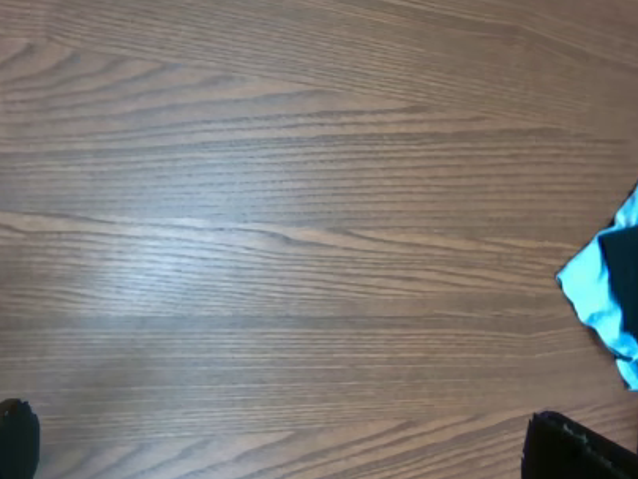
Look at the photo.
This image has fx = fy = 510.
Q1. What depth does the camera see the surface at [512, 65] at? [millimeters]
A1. Seen from the camera, the surface at [512, 65] lies at a depth of 536 mm.

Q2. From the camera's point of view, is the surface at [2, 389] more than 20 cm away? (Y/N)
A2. Y.

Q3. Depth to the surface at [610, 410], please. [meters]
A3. Seen from the camera, the surface at [610, 410] lies at a depth of 0.548 m.

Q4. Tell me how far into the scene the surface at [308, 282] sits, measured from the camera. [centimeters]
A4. The depth of the surface at [308, 282] is 42.2 cm.

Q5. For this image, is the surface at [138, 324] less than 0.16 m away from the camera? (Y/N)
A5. N.

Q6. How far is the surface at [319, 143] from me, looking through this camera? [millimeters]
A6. The surface at [319, 143] appears at a camera distance of 437 mm.

